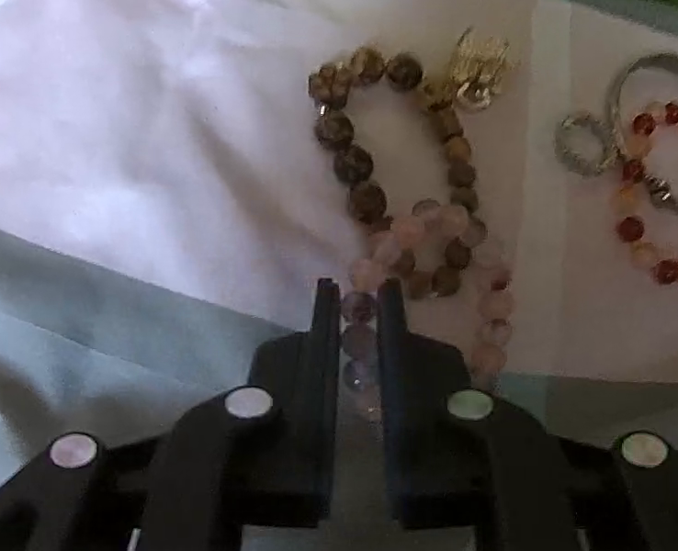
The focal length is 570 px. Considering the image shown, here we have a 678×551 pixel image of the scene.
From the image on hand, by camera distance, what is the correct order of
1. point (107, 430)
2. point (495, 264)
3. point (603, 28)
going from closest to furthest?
1. point (107, 430)
2. point (495, 264)
3. point (603, 28)

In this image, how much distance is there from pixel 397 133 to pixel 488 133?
2.9cm

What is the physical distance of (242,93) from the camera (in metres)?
0.160

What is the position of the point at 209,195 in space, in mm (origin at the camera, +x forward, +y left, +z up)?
(151, 35, 21)

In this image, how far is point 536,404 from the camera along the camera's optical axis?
0.475ft

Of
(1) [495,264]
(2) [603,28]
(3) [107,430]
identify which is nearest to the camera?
(3) [107,430]

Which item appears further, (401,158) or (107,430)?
(401,158)

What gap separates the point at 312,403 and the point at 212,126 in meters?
0.100

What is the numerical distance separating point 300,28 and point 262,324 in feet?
0.308

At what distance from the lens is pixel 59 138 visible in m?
0.151

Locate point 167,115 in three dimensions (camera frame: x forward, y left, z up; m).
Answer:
(0.156, 0.051, 0.046)

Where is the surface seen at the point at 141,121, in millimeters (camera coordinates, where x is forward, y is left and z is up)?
(155, 58, 43)

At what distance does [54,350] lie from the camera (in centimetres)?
13.7

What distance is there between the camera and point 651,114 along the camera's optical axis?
170 millimetres

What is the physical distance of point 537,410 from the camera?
0.144 metres

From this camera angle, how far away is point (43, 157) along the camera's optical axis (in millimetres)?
150

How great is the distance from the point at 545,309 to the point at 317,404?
91mm

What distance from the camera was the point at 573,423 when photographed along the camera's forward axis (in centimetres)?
14.4

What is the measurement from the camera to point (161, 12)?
16.4cm

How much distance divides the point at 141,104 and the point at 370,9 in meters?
0.081

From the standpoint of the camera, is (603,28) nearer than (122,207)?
No

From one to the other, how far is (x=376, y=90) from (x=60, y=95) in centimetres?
10.0

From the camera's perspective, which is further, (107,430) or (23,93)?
(23,93)
